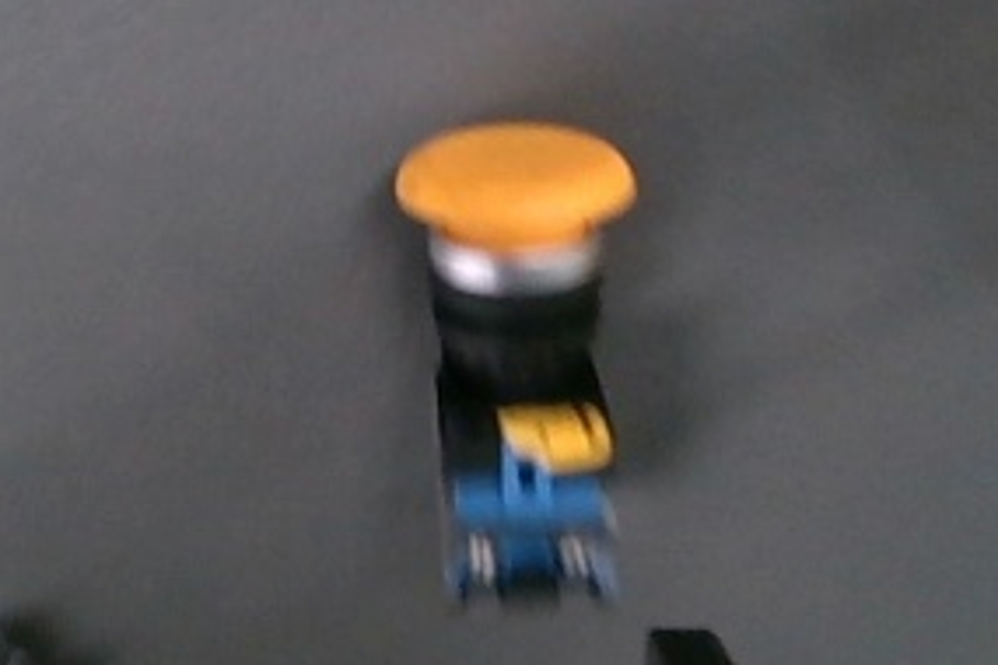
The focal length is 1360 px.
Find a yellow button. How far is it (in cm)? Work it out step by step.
Location: (523, 180)
Edge pixels: (397, 187), (635, 187)
Size in the image = 635 − 397 = 238 px
True size ≈ 3.9 cm
Depth = focal length × true size / size in the image = 1360 × 3.9 / 238 = 22.3 cm
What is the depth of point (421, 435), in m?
0.267
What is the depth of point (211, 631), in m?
0.284
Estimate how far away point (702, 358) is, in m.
0.258
